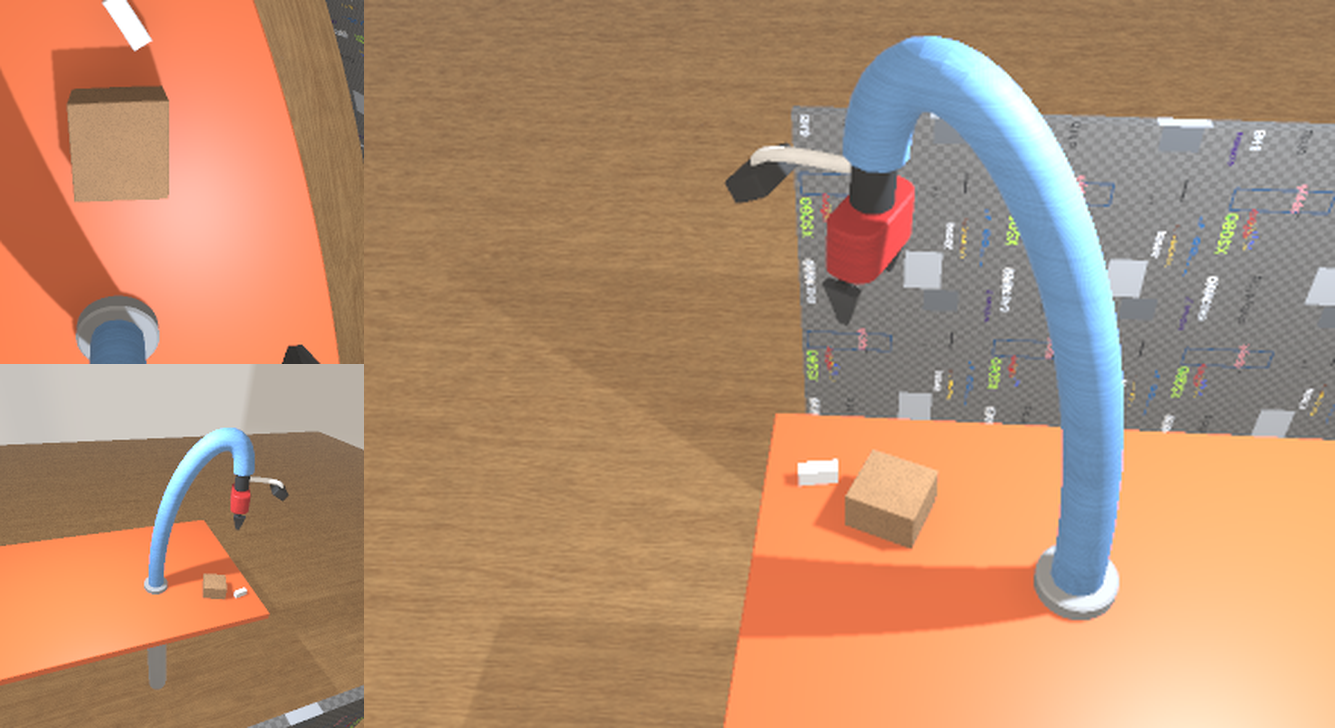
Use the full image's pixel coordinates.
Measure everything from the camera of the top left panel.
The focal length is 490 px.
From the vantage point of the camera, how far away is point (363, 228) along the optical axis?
4.567ft

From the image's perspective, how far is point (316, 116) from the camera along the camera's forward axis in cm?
123.7

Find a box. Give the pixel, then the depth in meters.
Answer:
(119, 144), 0.380 meters

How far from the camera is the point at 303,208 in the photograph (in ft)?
1.600

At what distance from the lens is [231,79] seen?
1.401 ft

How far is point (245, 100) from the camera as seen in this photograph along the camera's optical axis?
43.6 cm

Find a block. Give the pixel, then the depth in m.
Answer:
(126, 20), 0.372 m

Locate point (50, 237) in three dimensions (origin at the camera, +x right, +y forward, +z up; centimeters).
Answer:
(-12.7, 46.5, -5.4)

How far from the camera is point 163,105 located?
37.3 cm

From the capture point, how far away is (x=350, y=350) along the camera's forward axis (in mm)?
1593

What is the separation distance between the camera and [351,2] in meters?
0.984
